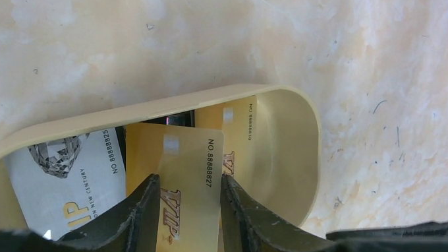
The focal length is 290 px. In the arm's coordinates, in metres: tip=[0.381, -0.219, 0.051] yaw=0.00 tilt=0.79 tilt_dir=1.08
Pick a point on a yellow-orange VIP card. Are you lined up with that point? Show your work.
Yellow-orange VIP card: at (176, 152)
Going straight down, the gripper lands at: (189, 182)
Gap right in the picture ≈ -0.007 m
Gap up in the picture ≈ 0.017 m
Picture right, in the arm's axes = (cos(yaw), sin(yaw)) = (cos(0.00), sin(0.00)) = (1.000, 0.000)
Picture up, in the arm's axes = (-sin(yaw), cos(yaw)) = (0.000, 1.000)
Move = gap right * picture right + gap up * picture up = -0.007 * (1.000, 0.000) + 0.017 * (0.000, 1.000) = (-0.007, 0.017) m
New position = tip + move = (0.381, -0.219) + (-0.007, 0.017) = (0.374, -0.202) m
Distance to move = sqrt((-0.007)^2 + 0.017^2) = 0.018 m
Lined up (within 0.02 m)? 0.018 < 0.02, so yes
